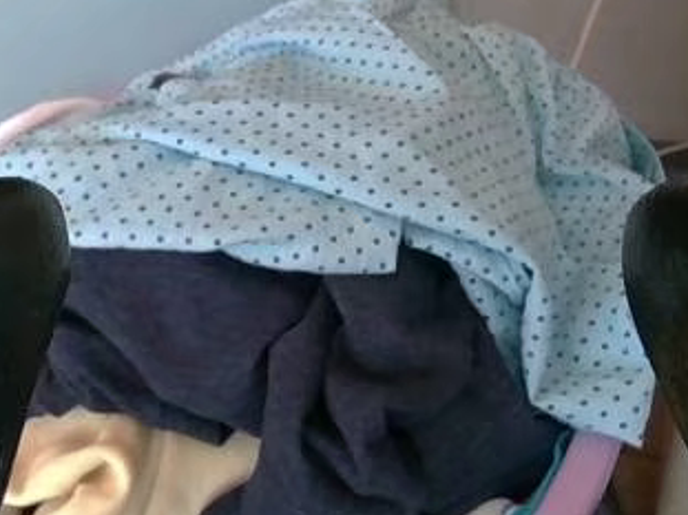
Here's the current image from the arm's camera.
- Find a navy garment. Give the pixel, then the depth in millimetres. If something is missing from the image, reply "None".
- 328,387, 280 millimetres
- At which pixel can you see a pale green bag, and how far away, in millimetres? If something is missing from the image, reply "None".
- None
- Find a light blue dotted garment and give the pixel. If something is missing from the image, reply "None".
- 352,142
